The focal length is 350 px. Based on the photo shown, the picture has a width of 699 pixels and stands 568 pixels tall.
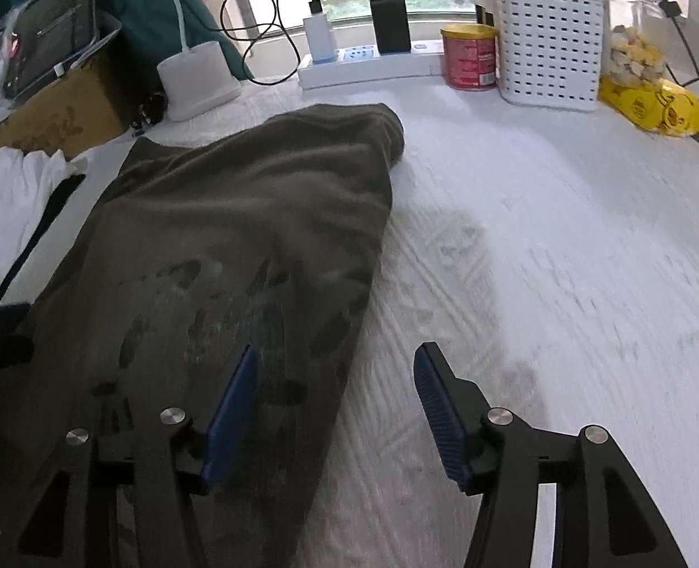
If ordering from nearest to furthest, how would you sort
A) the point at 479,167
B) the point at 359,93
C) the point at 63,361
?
the point at 63,361
the point at 479,167
the point at 359,93

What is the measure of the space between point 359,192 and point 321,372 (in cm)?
9.9

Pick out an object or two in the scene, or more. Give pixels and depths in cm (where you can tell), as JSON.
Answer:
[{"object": "bare cloth-covered table", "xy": [564, 285], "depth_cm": 14.6}, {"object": "power strip", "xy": [368, 66], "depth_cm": 32.0}, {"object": "red can", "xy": [469, 58], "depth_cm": 25.9}, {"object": "white basket", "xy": [550, 44], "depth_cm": 19.8}, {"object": "yellow bag", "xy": [653, 108]}, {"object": "cardboard box", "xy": [60, 111], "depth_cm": 31.1}]

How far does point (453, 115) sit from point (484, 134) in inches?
1.58

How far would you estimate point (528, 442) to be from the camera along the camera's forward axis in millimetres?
68

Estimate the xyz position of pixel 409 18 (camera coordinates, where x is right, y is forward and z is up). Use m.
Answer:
(0.316, 1.328, 1.312)

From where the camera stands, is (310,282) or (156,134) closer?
(310,282)

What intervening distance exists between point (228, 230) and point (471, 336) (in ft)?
0.440

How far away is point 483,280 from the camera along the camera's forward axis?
0.520 feet

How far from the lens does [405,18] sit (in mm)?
282

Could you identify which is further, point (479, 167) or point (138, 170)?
point (138, 170)

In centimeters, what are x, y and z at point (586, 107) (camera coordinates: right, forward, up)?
(21.9, 22.9, 15.4)

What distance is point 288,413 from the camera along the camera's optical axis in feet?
0.400

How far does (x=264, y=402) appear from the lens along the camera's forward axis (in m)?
0.124

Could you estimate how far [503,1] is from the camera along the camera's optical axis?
0.189 meters

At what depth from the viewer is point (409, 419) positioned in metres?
0.127

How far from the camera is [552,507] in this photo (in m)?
0.092

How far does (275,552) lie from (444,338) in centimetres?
11.2
